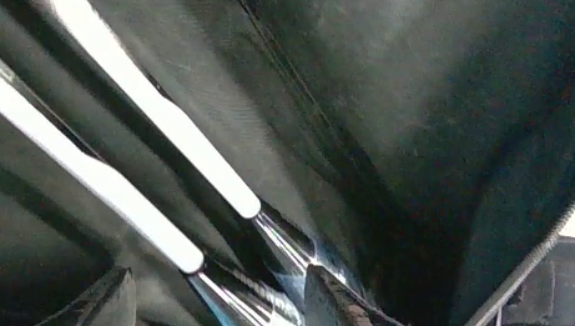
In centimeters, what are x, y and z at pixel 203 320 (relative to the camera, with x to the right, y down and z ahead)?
(-2.8, 5.2, 17.4)

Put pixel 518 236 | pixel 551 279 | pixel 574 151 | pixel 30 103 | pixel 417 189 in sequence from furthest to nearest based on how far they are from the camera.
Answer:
1. pixel 551 279
2. pixel 417 189
3. pixel 518 236
4. pixel 574 151
5. pixel 30 103

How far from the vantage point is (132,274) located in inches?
5.90

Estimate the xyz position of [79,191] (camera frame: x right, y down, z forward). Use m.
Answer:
(-0.054, 0.007, 0.134)

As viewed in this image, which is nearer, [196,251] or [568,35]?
[568,35]

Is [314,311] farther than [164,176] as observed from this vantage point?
No

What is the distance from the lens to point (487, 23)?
0.443ft

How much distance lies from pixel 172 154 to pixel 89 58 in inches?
1.39

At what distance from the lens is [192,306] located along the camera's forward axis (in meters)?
0.17

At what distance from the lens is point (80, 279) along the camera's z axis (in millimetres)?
140

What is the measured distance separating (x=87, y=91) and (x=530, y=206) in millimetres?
122

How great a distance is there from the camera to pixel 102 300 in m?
0.11

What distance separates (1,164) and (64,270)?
3.4 cm

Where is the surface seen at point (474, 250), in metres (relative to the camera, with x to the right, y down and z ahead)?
(0.060, 0.029, 0.180)

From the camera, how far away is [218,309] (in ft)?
0.53

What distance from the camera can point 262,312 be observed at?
171mm

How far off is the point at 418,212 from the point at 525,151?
0.05 metres

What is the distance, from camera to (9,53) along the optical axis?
11.7 cm

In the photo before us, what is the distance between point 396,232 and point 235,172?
0.07 m

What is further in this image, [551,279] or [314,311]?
[551,279]

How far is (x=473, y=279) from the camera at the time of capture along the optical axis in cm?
18.5

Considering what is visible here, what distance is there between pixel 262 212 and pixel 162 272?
37 millimetres

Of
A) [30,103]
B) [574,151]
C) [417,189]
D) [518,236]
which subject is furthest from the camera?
[417,189]
